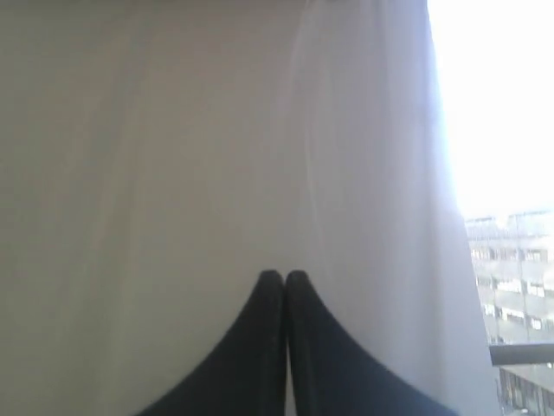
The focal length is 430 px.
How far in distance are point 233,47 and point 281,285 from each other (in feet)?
2.55

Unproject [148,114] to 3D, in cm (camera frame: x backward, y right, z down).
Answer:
(-79.0, -23.5, -13.8)

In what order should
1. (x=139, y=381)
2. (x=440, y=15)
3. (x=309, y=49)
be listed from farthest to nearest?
(x=440, y=15), (x=309, y=49), (x=139, y=381)

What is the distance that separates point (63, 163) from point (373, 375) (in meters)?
0.82

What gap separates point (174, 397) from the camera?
6.3 centimetres

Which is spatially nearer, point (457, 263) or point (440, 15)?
point (457, 263)

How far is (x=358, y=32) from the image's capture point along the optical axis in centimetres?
83.7

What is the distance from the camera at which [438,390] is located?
0.75 meters

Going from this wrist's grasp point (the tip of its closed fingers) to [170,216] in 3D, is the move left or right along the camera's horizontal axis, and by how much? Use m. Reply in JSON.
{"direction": "left", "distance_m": 0.191}

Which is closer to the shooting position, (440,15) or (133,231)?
(133,231)

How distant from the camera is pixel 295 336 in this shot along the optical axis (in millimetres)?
84

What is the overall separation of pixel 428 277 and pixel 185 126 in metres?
0.52

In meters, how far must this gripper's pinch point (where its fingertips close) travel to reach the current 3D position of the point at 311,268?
0.66

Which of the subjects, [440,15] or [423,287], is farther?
[440,15]

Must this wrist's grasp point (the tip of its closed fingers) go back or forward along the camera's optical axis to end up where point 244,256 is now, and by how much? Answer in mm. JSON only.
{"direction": "forward", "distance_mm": 648}

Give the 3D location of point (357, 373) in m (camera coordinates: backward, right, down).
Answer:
(-0.069, 0.013, 0.030)

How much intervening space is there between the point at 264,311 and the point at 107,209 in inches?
29.19

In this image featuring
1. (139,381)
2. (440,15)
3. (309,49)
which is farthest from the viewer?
(440,15)

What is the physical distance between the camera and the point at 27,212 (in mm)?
769

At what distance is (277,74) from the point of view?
82.0cm

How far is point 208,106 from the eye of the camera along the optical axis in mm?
799

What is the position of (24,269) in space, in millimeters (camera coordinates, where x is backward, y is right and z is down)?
(-757, -442, 141)

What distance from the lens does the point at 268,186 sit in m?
0.78

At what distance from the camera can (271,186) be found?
78.4 centimetres

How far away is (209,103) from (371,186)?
1.120ft

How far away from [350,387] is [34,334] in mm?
837

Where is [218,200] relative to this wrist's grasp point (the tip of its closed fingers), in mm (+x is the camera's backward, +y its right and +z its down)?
(-656, -106, -14)
